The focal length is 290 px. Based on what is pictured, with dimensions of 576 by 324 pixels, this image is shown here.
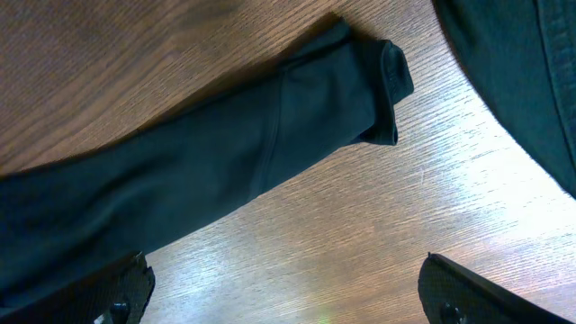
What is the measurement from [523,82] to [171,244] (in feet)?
0.917

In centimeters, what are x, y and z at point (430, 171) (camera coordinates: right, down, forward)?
(9.6, 0.7, 19.3)

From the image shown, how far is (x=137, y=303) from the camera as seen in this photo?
0.087 m

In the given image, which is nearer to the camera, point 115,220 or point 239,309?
point 115,220

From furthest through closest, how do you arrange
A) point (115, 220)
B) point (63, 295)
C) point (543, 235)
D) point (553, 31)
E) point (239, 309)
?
point (239, 309) → point (115, 220) → point (543, 235) → point (553, 31) → point (63, 295)

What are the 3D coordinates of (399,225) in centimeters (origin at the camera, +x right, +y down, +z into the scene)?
(8.4, 4.8, 21.6)

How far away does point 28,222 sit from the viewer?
268 mm

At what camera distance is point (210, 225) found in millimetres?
245

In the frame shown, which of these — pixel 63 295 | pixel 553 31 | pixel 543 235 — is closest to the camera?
pixel 63 295

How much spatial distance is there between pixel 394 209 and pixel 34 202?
1.008 feet

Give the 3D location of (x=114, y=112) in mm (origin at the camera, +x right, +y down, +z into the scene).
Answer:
(-123, -35, 209)

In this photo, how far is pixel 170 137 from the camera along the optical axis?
8.21 inches

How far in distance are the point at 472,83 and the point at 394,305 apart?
0.638ft

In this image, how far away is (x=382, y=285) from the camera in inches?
9.72

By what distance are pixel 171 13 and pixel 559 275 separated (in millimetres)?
322

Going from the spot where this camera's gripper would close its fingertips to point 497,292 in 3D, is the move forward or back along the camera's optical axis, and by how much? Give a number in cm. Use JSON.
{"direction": "back", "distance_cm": 3.0}

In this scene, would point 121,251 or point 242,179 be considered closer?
point 242,179

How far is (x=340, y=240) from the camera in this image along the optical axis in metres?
0.231

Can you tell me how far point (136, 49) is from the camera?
0.606 feet

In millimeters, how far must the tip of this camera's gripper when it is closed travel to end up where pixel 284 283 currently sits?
185

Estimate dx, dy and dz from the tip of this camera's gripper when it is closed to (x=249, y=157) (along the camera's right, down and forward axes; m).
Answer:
(-0.025, -0.037, 0.110)

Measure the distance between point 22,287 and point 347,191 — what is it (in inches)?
13.44

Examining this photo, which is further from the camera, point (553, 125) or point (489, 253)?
point (489, 253)

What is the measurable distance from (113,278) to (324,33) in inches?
5.92

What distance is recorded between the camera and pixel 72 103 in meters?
0.210

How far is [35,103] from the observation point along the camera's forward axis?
0.216m

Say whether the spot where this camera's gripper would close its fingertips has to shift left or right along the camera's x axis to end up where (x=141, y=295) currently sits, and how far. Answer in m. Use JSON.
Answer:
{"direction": "left", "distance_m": 0.045}
